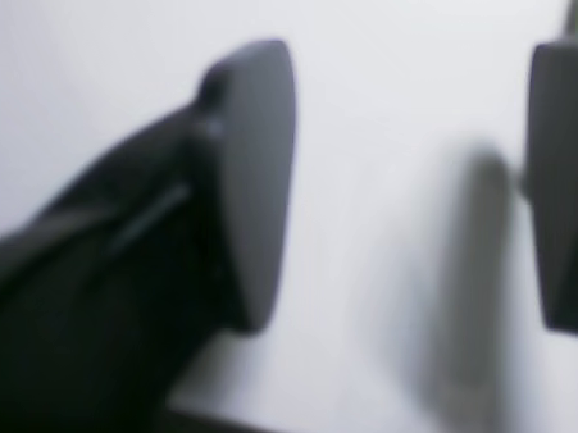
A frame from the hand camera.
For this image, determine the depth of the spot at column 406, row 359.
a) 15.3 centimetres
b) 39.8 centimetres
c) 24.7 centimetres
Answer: a)
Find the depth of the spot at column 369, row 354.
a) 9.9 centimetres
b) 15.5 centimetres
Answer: b)
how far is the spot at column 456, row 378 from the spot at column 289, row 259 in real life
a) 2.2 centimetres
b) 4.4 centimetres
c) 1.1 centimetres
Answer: b)
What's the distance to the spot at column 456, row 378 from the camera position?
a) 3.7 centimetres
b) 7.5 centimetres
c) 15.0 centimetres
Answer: c)
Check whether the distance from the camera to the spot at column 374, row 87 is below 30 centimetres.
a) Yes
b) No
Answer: a)
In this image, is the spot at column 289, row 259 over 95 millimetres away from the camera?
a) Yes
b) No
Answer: a)
